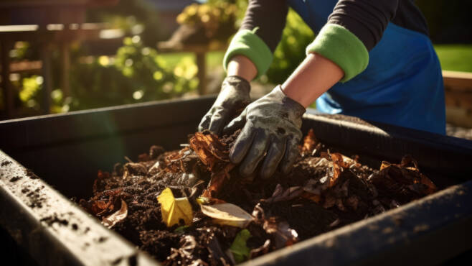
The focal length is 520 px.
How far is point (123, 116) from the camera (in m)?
1.293
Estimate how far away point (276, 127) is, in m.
1.043
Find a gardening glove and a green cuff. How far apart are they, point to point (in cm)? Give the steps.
Gardening glove: at (267, 134), depth ≈ 103.0 cm
Green cuff: at (341, 49), depth ≈ 105.6 cm
Gap in the image plane ≈ 23.0 cm
Depth gap = 105.6 − 103.0 = 2.6 cm
Straight-line distance = √(gap in the image plane² + depth gap²) = √(23.0² + 2.6²) = 23.1 cm
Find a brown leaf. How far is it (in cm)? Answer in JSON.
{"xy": [212, 159], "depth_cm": 103.3}
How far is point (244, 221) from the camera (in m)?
0.946
